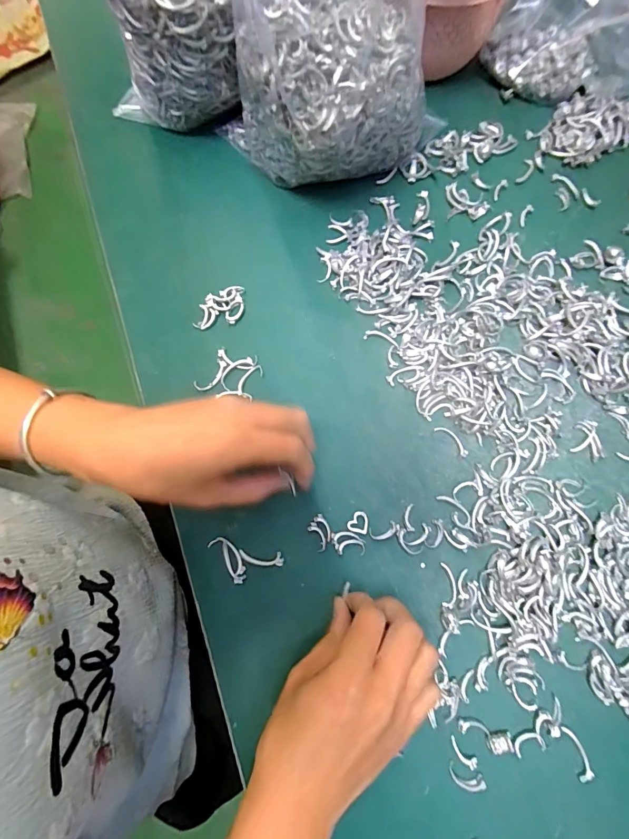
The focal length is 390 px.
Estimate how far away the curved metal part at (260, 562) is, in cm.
28.1
